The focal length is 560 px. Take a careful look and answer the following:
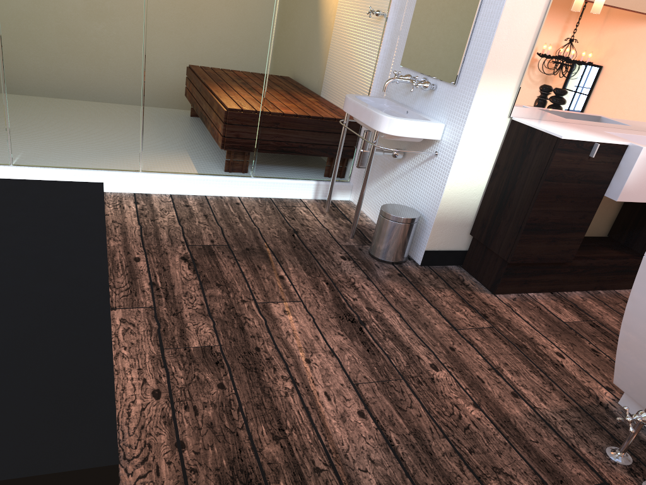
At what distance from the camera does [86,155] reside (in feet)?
10.5

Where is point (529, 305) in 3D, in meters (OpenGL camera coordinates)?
(1.06, -0.21, -2.86)

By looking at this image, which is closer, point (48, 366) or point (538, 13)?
point (48, 366)

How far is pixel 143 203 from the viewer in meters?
3.25

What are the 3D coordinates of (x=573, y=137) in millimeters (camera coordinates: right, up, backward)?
(1114, 567, -2489)

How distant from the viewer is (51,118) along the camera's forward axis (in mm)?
3041

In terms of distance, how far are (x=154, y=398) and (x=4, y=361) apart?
1.18 m

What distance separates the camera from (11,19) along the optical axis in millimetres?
2767

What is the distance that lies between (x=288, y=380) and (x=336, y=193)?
2068mm

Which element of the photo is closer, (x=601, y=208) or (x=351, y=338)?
(x=351, y=338)

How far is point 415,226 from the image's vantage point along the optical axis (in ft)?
9.78

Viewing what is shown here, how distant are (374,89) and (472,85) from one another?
1012mm

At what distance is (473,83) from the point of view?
2664mm

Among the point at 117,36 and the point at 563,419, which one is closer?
the point at 563,419

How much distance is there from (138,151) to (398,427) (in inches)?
90.1

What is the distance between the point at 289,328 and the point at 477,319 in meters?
0.93

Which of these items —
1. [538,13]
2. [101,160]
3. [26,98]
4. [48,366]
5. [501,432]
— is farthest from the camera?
[101,160]

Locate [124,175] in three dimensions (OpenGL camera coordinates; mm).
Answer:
(-1171, 529, -3300)

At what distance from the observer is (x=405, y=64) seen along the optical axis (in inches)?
126

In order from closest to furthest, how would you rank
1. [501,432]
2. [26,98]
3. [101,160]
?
1. [501,432]
2. [26,98]
3. [101,160]

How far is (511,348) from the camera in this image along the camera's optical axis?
2.45m

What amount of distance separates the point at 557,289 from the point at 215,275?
184cm

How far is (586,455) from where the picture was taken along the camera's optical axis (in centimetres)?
191
